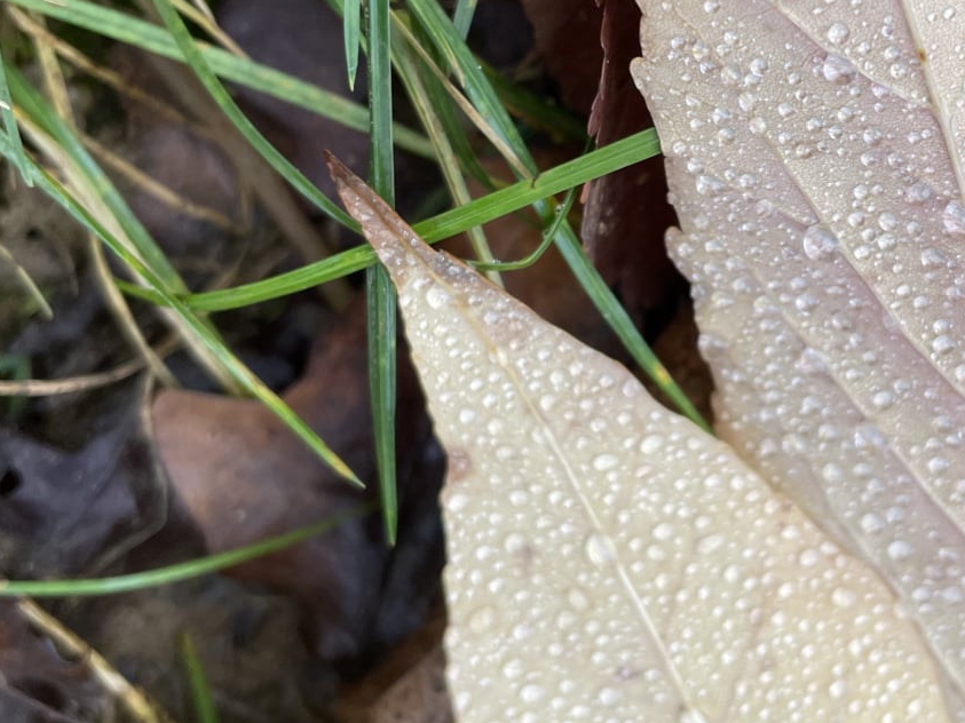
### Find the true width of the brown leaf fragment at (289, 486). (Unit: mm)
18 mm.

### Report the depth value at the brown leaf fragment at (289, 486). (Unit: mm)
131 mm.

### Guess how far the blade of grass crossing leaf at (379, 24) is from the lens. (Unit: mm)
111 mm.

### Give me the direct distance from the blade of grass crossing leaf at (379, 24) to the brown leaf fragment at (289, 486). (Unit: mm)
39 mm.

